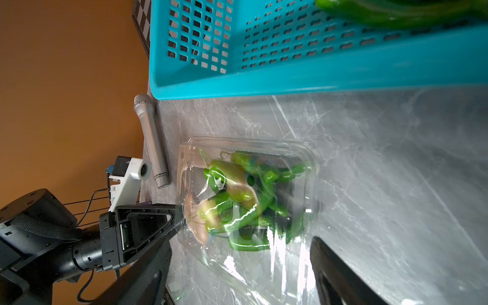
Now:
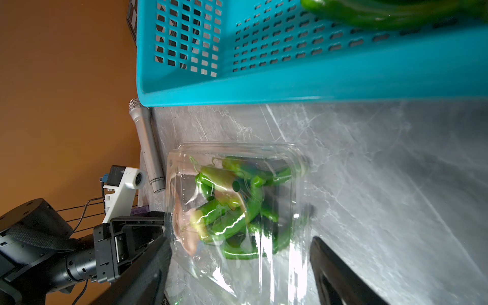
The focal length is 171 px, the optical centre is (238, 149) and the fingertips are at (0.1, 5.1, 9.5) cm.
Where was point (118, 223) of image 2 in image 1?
[123, 211]
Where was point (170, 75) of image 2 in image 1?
[182, 70]
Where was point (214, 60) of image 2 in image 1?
[224, 57]
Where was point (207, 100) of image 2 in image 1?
[219, 92]
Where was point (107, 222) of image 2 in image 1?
[112, 211]
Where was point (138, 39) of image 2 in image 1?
[152, 33]
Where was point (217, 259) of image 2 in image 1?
[227, 249]
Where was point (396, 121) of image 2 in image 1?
[406, 117]
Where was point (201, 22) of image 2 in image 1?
[212, 19]
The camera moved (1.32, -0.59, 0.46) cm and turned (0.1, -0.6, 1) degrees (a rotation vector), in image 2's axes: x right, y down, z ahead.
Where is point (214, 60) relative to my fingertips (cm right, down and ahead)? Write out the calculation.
Match in image 1: (224, 57)
Lens distortion: small
With the camera's turn undone = (224, 57) rotated by (-0.1, 0.6, -1) degrees = (224, 58)
Disparity in x = 224 - 214 = 10 px
Pixels from centre = 224 - 238 = -14 px
Depth = (focal length * move right - pixels from centre * move ahead) / disparity = (171 * 1.32 - (-14) * 0.46) / 10 = (225.72 - (-6.44)) / 10 = 232.16 / 10 = 23.2 cm
Right of the camera ~ -3.2 cm
Down from the camera ~ -11.1 cm
Offset = (right, down, depth) - fingertips = (-3.2, -11.1, 23.2) - (0.1, 5.1, 9.5) = (-3.3, -16.2, 13.7) cm
Would closing now pinch that exact spot? no
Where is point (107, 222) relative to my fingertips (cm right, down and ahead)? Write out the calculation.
Match in image 1: (112, 211)
Lens distortion: small
With the camera's turn undone = (112, 211) rotated by (-0.1, 0.6, -1) degrees = (116, 213)
Disparity in x = 116 - 107 = 9 px, too small to triangulate
Estimated depth ~ 23.1 cm
Right of the camera ~ -17.8 cm
Down from the camera ~ 9.3 cm
Offset = (right, down, depth) - fingertips = (-17.8, 9.3, 23.1) - (0.1, 5.1, 9.5) = (-17.9, 4.2, 13.6) cm
Would closing now pinch that exact spot? no
